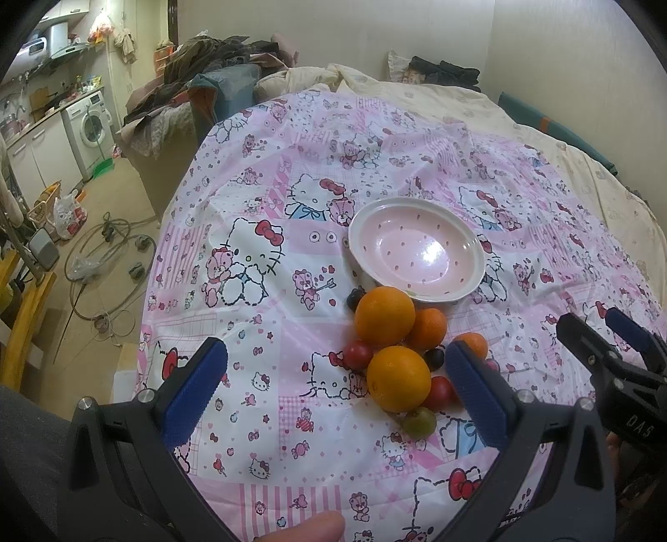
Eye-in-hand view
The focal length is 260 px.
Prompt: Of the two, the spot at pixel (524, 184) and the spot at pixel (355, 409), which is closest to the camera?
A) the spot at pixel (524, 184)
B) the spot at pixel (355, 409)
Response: B

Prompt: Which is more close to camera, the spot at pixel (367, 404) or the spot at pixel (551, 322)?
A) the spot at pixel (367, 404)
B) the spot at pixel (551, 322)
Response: A

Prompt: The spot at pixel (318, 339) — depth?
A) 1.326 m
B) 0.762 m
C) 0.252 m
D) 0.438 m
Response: C

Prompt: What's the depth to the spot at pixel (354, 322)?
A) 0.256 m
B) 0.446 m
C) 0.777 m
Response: A

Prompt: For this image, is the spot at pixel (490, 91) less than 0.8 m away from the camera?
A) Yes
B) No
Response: B

